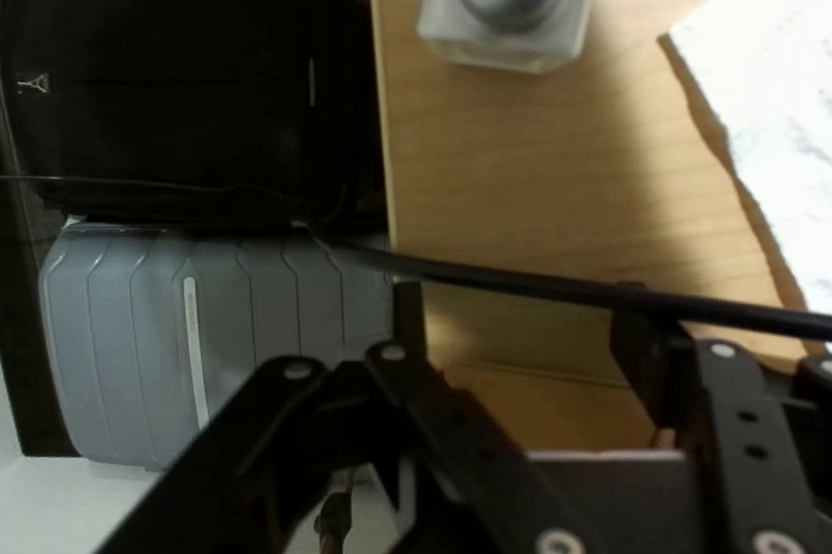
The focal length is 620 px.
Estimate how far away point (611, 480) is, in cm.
9.2
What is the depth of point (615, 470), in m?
0.094
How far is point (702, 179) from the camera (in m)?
0.164
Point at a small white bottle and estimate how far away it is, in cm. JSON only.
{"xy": [506, 5], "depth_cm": 9.4}
